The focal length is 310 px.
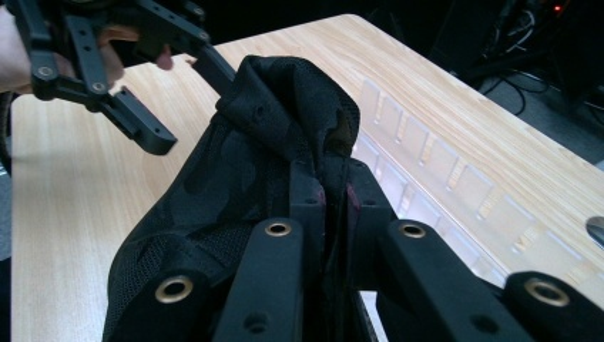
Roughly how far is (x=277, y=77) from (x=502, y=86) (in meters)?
1.840

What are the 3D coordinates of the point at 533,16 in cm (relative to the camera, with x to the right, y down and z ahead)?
(111.3, -74.0, 147.5)

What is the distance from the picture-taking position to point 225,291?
0.210ft

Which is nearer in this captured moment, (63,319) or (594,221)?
(63,319)

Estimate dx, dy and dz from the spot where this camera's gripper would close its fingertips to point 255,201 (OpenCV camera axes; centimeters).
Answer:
(-2.7, 0.6, 1.3)

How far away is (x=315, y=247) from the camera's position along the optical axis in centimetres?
8.1

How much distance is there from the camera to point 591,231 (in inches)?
12.83

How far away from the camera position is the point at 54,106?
1.393ft

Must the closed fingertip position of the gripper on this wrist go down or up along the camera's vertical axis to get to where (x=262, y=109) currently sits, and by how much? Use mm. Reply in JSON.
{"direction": "up", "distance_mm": 31}

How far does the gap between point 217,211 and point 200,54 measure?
0.137 meters

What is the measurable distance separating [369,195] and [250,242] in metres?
0.034

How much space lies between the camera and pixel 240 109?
0.133 m

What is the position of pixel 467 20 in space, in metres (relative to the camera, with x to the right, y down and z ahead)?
(0.750, -0.676, 1.385)

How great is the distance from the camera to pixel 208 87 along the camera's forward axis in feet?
1.512

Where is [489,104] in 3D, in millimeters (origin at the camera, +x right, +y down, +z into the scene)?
(281, -99, 460)

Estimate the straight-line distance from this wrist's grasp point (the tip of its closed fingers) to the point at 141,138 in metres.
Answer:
0.125

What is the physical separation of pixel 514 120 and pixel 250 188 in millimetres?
457

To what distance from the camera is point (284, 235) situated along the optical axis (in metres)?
0.071

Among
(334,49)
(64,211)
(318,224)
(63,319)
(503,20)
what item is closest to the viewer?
(318,224)

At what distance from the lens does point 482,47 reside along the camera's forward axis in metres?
1.389

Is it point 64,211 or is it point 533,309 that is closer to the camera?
point 533,309

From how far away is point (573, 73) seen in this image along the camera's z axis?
4.674ft

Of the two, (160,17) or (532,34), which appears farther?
(532,34)

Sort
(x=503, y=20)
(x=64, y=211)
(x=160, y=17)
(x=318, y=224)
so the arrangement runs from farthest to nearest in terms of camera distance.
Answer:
(x=503, y=20) > (x=64, y=211) > (x=160, y=17) > (x=318, y=224)

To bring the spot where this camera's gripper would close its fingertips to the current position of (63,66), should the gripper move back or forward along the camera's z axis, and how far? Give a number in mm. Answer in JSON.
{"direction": "forward", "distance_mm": 56}

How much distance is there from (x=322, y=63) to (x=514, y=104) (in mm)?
1405
